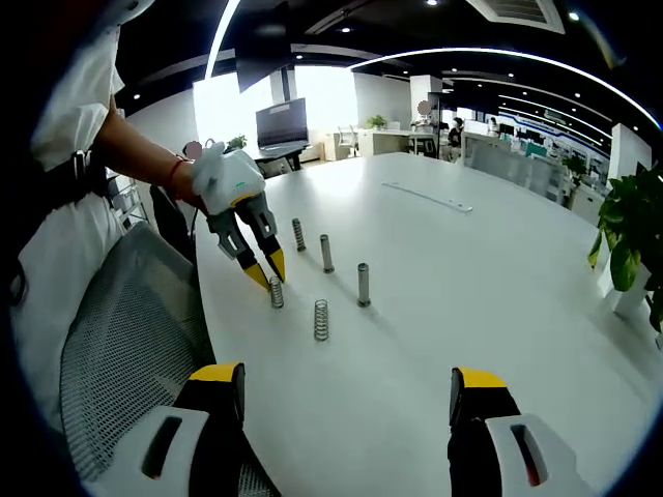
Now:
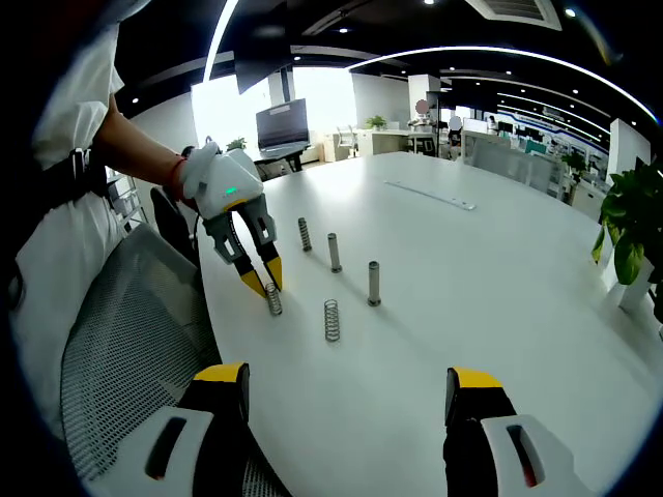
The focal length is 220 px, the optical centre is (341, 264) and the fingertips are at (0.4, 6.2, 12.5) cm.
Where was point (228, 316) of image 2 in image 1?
[224, 313]
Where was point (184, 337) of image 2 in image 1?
[181, 332]
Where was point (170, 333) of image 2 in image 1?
[167, 329]
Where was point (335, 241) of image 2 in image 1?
[327, 242]
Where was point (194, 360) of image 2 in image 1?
[189, 356]
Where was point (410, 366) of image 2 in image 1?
[399, 367]
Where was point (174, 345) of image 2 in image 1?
[170, 340]
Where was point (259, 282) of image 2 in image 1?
[263, 275]
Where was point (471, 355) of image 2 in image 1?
[463, 357]
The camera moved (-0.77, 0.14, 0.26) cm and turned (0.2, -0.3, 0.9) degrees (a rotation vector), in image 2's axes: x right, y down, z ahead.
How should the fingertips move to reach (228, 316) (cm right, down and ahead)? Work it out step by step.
Same point in image 1: (224, 313)
Lens distortion: too large to triangulate
Depth by eye ≈ 26.3 cm
Right of the camera ≈ -15.2 cm
Down from the camera ≈ 7.0 cm
Offset = (right, down, depth) - fingertips = (-15.2, 7.0, 26.3) - (0.4, 6.2, 12.5) = (-15.6, 0.8, 13.8) cm
Would the fingertips close on that exact spot? no
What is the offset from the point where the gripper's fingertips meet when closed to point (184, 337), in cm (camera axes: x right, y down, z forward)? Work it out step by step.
Same point in image 1: (181, 332)
Lens distortion: too large to triangulate
Depth by eye ≈ 22.4 cm
Right of the camera ≈ -20.5 cm
Down from the camera ≈ 9.5 cm
Offset = (right, down, depth) - fingertips = (-20.5, 9.5, 22.4) - (0.4, 6.2, 12.5) = (-20.9, 3.3, 9.9) cm
Would the fingertips close on that exact spot? no
